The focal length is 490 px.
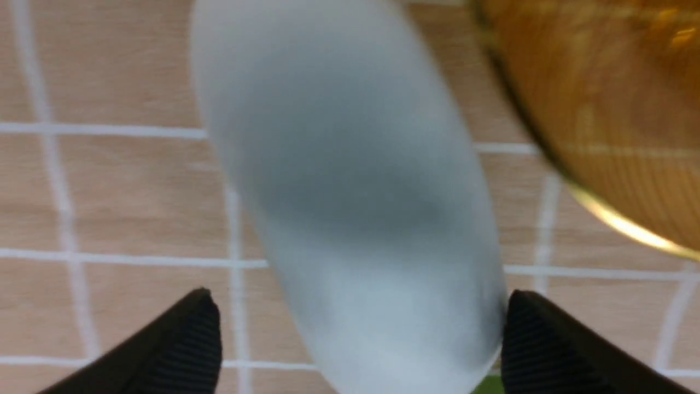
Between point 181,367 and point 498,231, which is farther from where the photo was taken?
point 498,231

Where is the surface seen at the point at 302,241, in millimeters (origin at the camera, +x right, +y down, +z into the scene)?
(-11, 9, 114)

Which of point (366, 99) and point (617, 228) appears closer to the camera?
point (366, 99)

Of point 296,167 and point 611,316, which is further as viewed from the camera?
point 611,316

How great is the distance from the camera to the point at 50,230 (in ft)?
0.467

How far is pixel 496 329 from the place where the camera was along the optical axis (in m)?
0.118

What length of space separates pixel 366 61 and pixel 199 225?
0.071 metres

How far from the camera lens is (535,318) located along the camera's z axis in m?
0.102

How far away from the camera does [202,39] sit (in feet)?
0.395

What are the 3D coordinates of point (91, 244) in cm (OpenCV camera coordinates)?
(-7.6, 1.2, 14.5)

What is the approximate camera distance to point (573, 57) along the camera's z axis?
0.433ft

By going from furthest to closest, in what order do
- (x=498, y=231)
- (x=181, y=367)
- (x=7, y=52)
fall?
(x=498, y=231), (x=7, y=52), (x=181, y=367)

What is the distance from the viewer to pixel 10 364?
0.515ft

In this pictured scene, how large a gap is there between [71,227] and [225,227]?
4.3 centimetres

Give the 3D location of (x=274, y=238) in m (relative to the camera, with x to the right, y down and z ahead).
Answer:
(-0.019, 0.009, 0.120)

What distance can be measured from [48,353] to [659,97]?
0.646 ft

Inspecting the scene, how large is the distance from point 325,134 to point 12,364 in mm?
131

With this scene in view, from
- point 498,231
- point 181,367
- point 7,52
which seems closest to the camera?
point 181,367

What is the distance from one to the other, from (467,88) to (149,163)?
0.091 m

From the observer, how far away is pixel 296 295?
0.393 feet

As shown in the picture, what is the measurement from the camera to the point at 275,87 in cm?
10.9

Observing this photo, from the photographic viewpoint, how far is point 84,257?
0.478ft

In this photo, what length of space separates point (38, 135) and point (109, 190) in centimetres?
2.3
